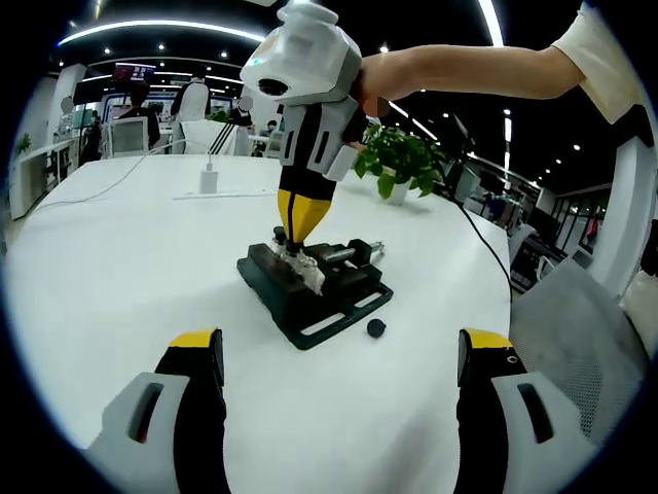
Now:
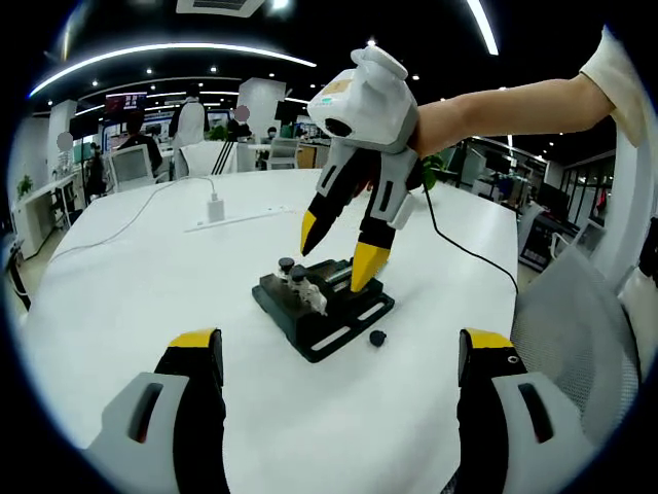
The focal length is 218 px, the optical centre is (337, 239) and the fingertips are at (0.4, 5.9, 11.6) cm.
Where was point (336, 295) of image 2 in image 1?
[334, 276]
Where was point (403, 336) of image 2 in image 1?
[401, 328]
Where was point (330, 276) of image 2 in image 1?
[328, 255]
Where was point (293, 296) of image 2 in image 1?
[286, 269]
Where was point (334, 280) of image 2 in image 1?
[333, 260]
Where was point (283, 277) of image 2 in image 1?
[276, 247]
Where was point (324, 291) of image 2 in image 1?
[322, 267]
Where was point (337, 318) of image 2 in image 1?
[331, 304]
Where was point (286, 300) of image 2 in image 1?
[278, 270]
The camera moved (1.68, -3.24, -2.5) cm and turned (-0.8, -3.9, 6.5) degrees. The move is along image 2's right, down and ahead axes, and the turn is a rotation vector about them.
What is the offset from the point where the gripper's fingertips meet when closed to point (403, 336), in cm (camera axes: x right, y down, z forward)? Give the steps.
In image 1: (401, 328)
Lens distortion: small
With the camera's turn undone = (401, 328) rotated by (0.8, 3.9, -6.5) degrees = (427, 318)
Disparity in x = 427 − 403 = 24 px
Pixels from centre = 427 − 337 = 90 px
Depth = (focal length × move right − pixels from centre × move ahead) ÷ disparity = (218 × 1.68 − 90 × (-2.5)) ÷ 24 = (366.24 − (-225)) ÷ 24 = 591.24 ÷ 24 = 24.6 cm
Right of the camera ≈ 8.3 cm
Down from the camera ≈ 12.1 cm
From the fingertips = (right, down, depth) − fingertips = (8.3, 12.1, 24.6) − (0.4, 5.9, 11.6) = (7.9, 6.2, 13.0) cm
Would the fingertips close on that exact spot? no
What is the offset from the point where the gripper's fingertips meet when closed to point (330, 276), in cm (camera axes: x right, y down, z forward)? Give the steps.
In image 1: (328, 255)
Lens distortion: small
With the camera's turn undone = (328, 255) rotated by (0.8, 3.9, -6.5) degrees = (345, 252)
Disparity in y = 252 − 276 = -24 px
Pixels from centre = 252 − 239 = 13 px
Depth = (focal length × move down − pixels from centre × move ahead) ÷ disparity = (218 × (-3.24) − 13 × (-2.5)) ÷ (-24) = (-706.32 − (-32.5)) ÷ (-24) = -673.82 ÷ (-24) = 28.1 cm
Right of the camera = (x − centre x) × depth ÷ focal length = (330 − 337) × 28.1 ÷ 218 = -0.9 cm
Down from the camera = (y − centre y) × depth ÷ focal length = (276 − 239) × 28.1 ÷ 218 = 4.8 cm
From the fingertips = (right, down, depth) − fingertips = (-0.9, 4.8, 28.1) − (0.4, 5.9, 11.6) = (-1.3, -1.1, 16.5) cm
Would the fingertips close on that exact spot? no
